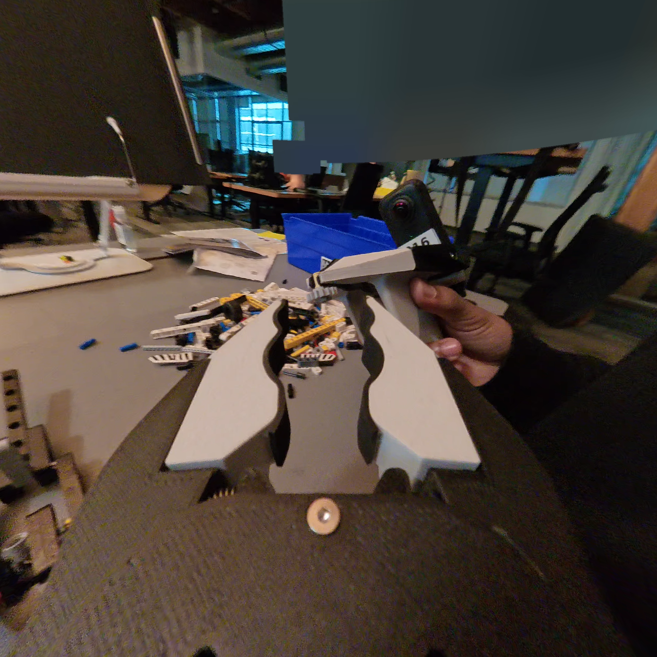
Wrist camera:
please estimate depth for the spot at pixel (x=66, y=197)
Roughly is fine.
Roughly 37 cm.
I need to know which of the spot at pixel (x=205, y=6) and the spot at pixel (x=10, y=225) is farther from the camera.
The more distant is the spot at pixel (x=205, y=6).
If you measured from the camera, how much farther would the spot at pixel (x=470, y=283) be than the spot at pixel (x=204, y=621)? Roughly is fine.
231 cm behind.
